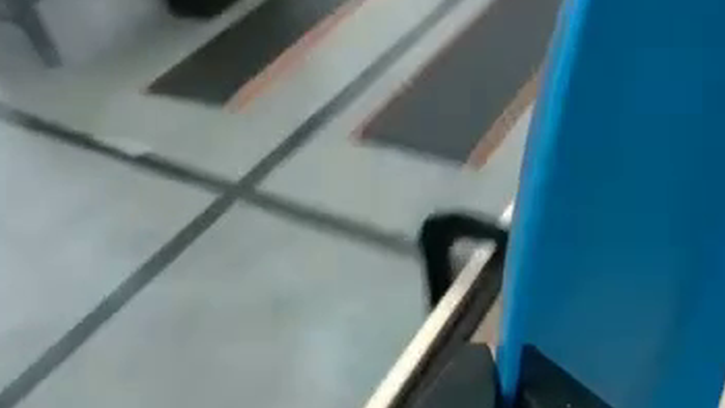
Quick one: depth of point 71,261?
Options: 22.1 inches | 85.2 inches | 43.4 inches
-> 85.2 inches
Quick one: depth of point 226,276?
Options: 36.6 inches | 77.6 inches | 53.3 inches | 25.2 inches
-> 77.6 inches
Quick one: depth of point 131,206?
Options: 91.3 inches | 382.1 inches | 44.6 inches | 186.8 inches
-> 91.3 inches
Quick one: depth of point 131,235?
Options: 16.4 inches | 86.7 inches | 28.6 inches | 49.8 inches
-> 86.7 inches
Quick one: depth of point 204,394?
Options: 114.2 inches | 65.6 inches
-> 65.6 inches
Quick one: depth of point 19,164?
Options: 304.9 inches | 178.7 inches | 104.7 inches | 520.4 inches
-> 104.7 inches
